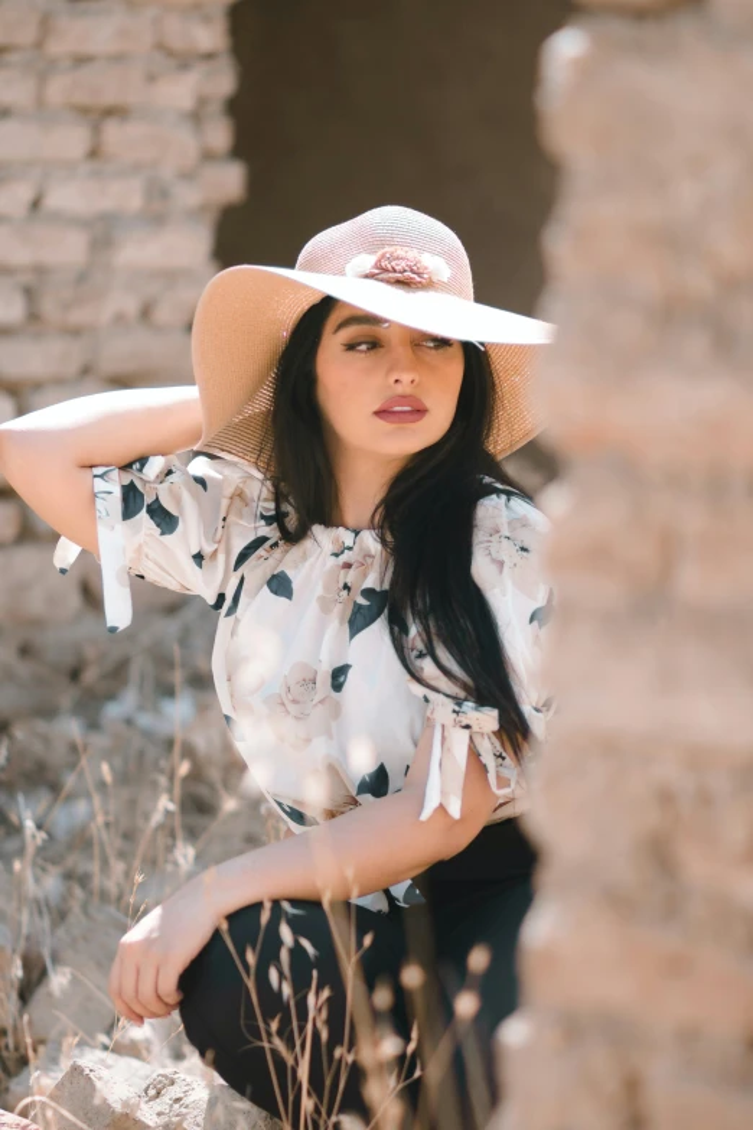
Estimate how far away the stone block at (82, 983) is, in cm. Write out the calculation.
Edge pixels: (81, 909), (61, 1041)
Real span ≈ 14.9 cm
Apparent span = √((81 - 61)² + (1041 - 909)²) = 134 px
Focal length ≈ 3390 px
Distance = focal length · real span / apparent span = 3390 · 14.9 / 134 = 376.9 cm
